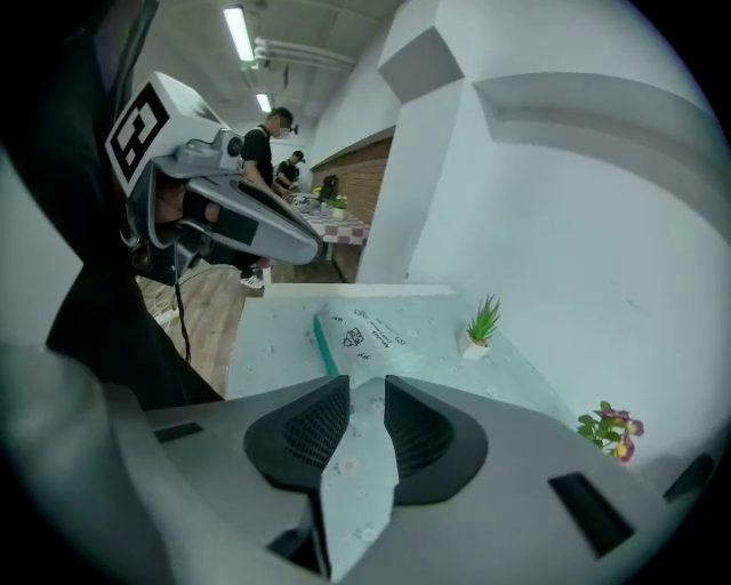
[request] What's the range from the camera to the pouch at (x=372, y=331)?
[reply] The pouch at (x=372, y=331) appears at a camera distance of 25.4 cm.
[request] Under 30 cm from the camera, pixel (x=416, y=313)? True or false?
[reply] False.
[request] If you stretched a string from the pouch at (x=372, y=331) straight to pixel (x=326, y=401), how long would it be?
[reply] Between the pouch at (x=372, y=331) and pixel (x=326, y=401), the distance is 17.9 cm.
